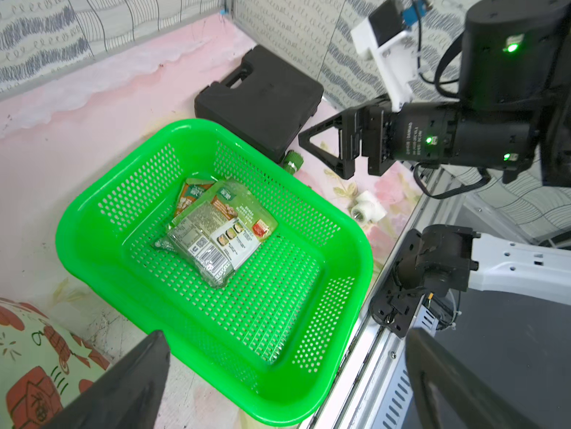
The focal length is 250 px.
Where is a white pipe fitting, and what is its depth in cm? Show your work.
Location: (367, 209)
Edges: (356, 197), (376, 222)
Size in the image = sqrt((376 - 356)**2 + (222 - 197)**2) = 32 px
Actual size ~ 6.1 cm
Distance from the camera = focal length * actual size / size in the image = 250 * 6.1 / 32 = 47.7 cm
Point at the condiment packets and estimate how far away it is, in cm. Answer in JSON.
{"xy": [213, 236], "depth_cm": 39.4}
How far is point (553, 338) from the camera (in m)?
0.494
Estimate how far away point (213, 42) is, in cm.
63.3
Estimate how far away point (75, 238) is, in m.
0.294
